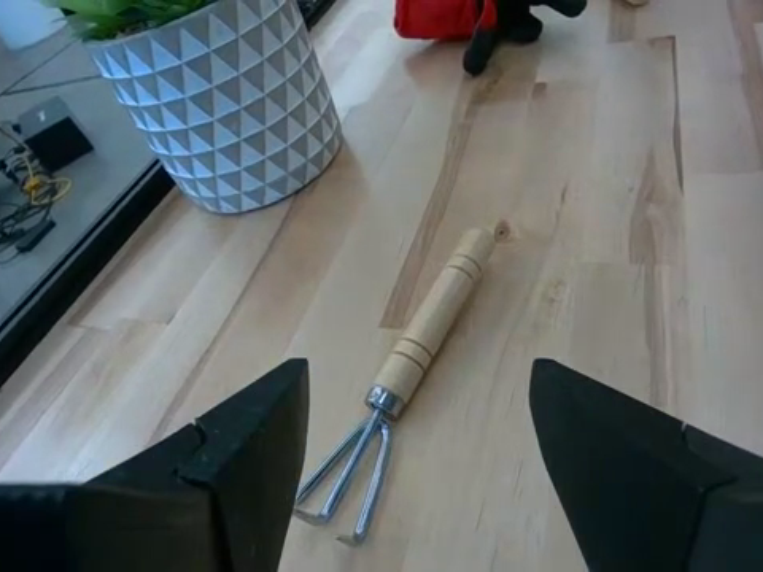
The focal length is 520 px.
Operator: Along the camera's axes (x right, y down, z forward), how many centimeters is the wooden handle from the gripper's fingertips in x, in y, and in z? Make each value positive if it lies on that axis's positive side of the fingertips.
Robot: (0.3, 1.1, 10.5)
